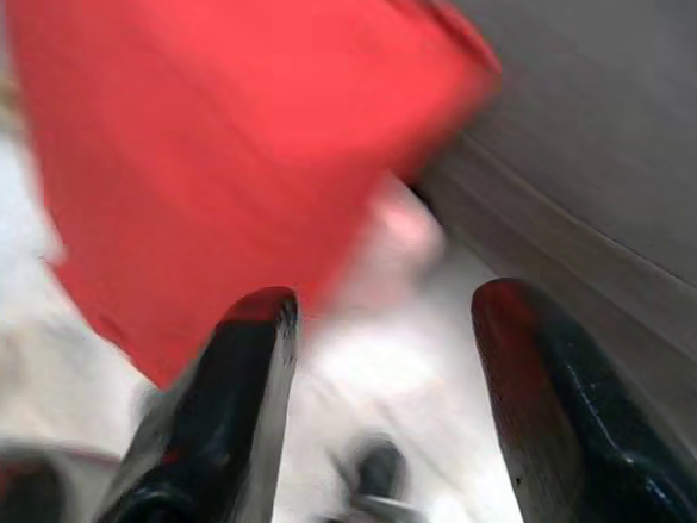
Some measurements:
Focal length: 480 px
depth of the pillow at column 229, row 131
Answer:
Around 268 millimeters
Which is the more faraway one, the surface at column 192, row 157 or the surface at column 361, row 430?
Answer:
The surface at column 361, row 430
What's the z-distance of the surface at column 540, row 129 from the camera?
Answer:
Around 273 millimeters
